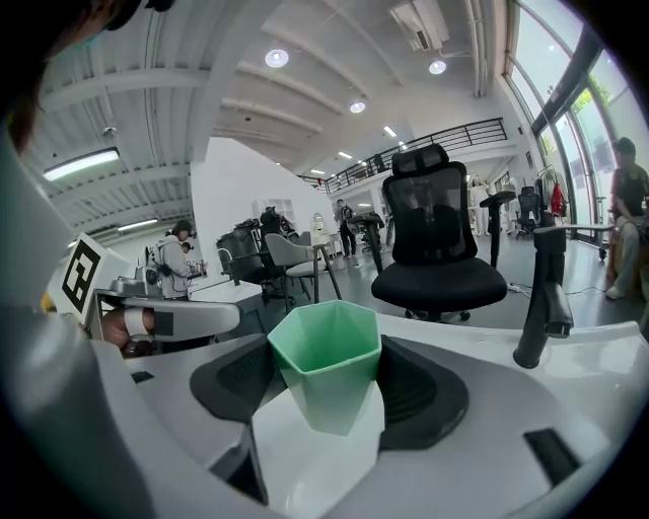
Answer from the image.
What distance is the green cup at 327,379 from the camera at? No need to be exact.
roughly 6 centimetres
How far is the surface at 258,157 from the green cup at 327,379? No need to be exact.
roughly 417 centimetres
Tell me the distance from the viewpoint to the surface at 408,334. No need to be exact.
roughly 24 centimetres
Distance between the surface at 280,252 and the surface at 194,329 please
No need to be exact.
roughly 114 centimetres
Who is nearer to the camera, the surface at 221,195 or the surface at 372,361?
the surface at 372,361
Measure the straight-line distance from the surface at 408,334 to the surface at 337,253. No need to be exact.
roughly 450 centimetres
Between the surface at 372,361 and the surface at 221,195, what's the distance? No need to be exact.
roughly 315 centimetres
